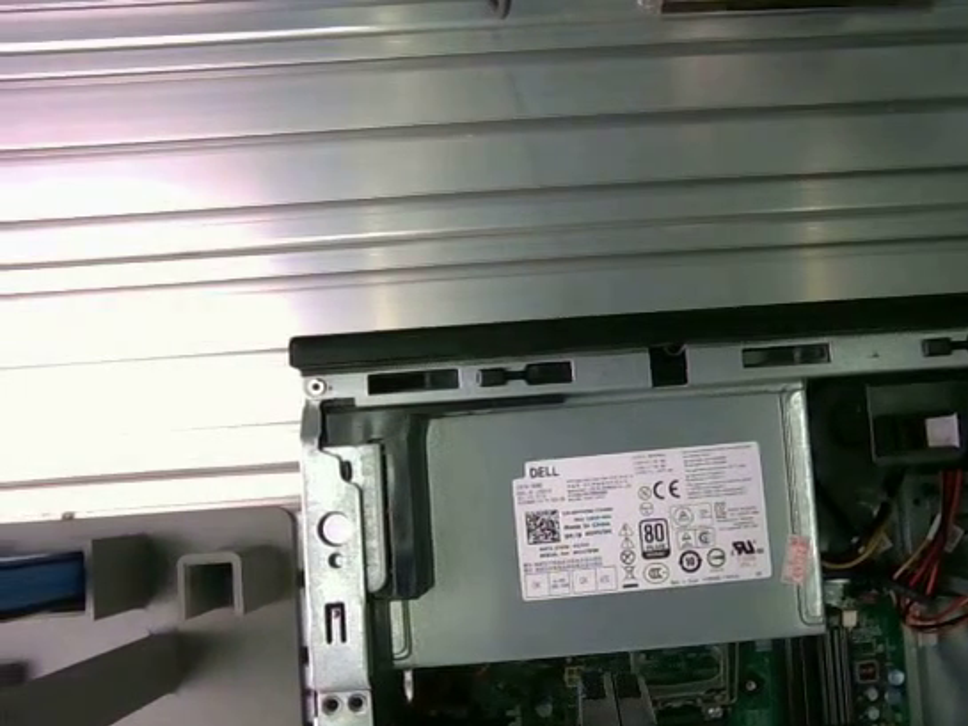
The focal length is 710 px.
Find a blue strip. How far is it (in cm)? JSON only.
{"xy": [36, 577], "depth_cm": 29.8}
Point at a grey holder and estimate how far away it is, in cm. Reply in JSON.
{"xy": [214, 693], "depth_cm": 35.9}
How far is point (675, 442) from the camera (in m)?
0.219
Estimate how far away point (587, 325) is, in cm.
21.0
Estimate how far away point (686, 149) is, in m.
0.384
